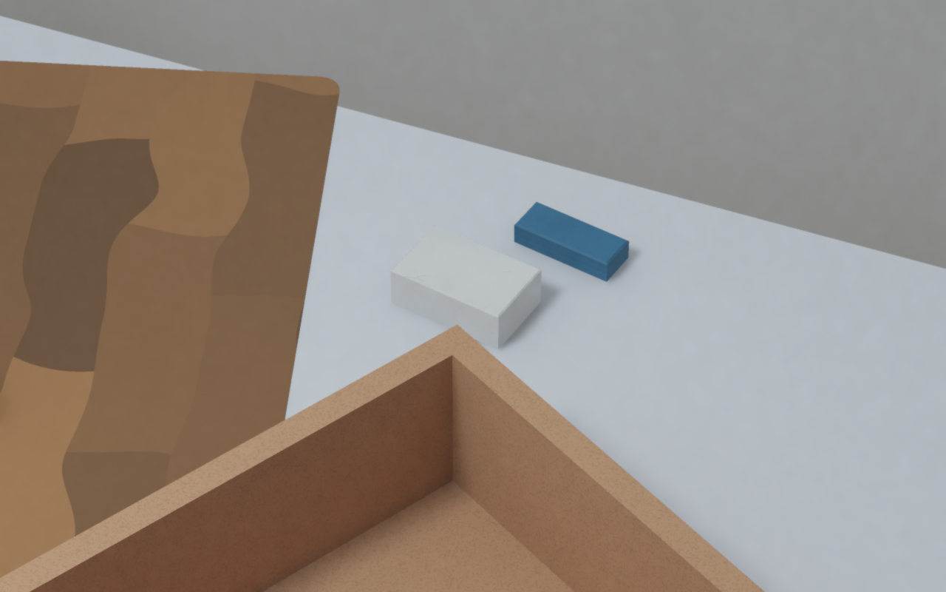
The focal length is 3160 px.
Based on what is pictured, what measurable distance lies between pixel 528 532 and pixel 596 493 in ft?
0.223

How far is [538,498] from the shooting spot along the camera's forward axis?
1.239 meters

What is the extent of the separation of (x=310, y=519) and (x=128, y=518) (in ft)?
0.297

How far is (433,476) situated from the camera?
4.208 ft

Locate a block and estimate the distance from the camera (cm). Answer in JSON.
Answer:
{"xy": [571, 241], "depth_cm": 138.7}

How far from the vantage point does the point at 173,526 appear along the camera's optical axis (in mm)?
1188

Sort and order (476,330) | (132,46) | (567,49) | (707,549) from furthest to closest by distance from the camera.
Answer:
(132,46)
(567,49)
(476,330)
(707,549)

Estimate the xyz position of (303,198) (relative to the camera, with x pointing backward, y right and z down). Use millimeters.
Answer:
(-1424, -76, -44)

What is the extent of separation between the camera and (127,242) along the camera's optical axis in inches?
55.22

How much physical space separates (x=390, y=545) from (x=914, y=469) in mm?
220

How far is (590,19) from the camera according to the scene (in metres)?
1.681

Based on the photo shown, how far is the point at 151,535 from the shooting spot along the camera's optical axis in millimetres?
1183

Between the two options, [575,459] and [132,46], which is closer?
[575,459]

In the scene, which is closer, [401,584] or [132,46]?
[401,584]

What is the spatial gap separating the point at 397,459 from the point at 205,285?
16.6cm

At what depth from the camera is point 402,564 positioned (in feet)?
4.135

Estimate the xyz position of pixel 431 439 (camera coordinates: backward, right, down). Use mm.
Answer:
(-1267, -16, 57)

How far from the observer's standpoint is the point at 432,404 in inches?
49.38
